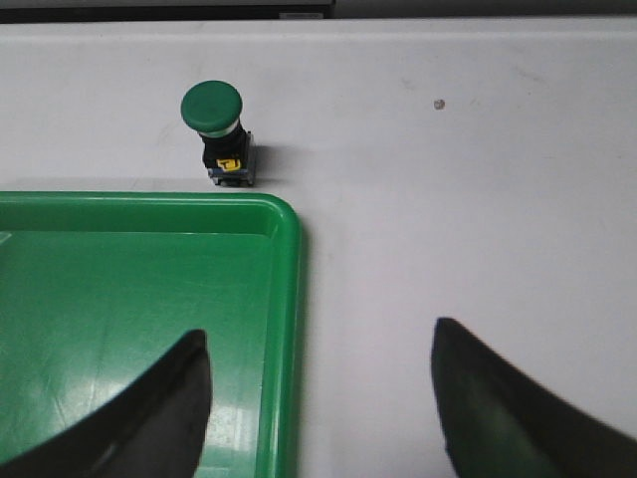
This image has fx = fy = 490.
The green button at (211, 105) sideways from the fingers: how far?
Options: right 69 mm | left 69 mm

left 69 mm

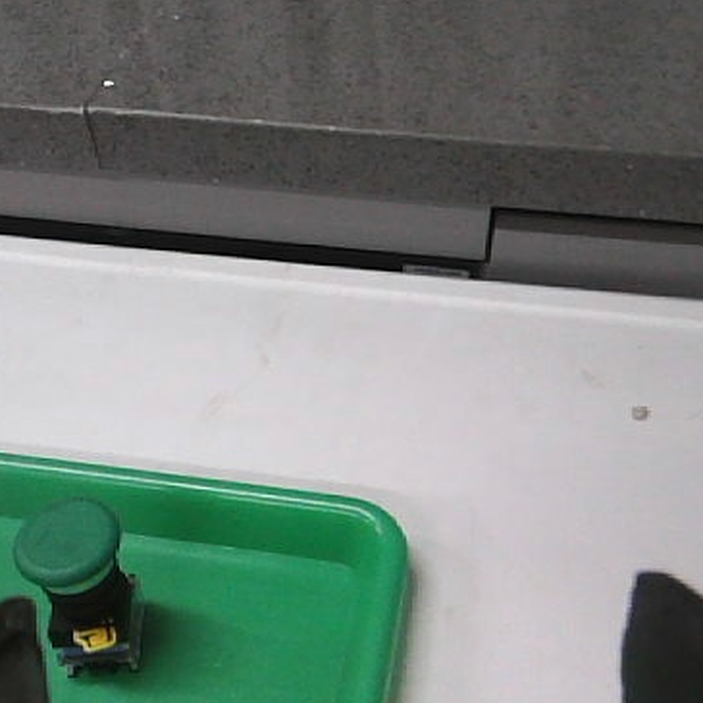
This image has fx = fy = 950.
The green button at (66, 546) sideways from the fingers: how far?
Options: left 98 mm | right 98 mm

left 98 mm

